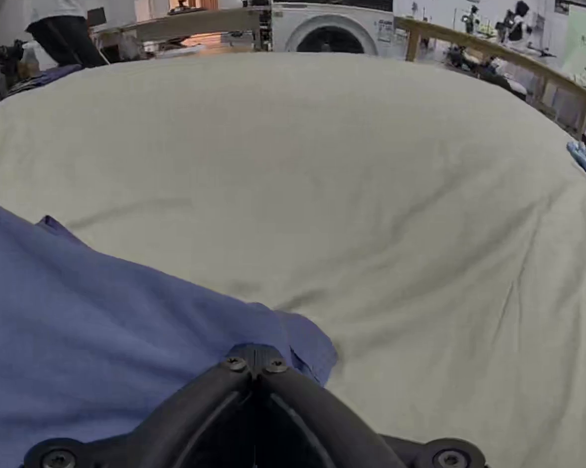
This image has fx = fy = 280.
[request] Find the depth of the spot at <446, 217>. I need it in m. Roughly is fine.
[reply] approx. 0.20 m
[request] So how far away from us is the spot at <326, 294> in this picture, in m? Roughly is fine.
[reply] approx. 0.15 m
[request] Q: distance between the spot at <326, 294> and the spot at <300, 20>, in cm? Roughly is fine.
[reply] approx. 138 cm
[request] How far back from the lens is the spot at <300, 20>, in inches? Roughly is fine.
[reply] approx. 42 in
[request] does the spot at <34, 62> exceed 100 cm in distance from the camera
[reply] yes
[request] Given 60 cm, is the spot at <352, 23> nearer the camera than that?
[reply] no
